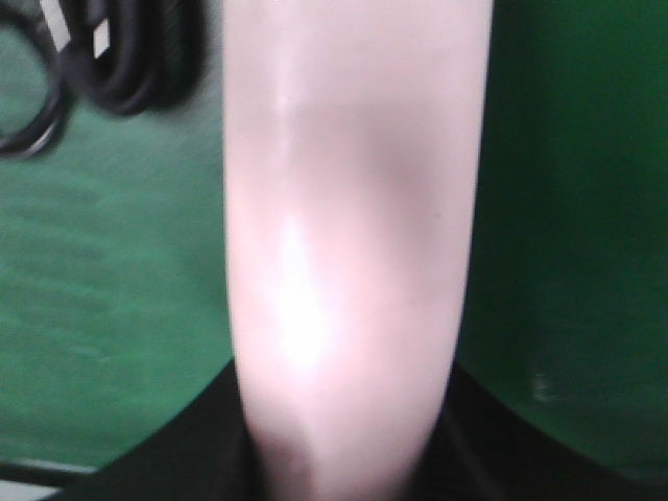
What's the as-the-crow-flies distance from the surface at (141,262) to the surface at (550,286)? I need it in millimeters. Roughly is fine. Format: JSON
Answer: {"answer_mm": 138}
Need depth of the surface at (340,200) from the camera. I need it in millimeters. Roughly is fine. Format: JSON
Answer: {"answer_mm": 73}
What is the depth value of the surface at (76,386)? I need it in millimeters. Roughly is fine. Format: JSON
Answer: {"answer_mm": 198}
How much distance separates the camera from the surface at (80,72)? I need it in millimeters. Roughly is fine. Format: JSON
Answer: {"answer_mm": 133}
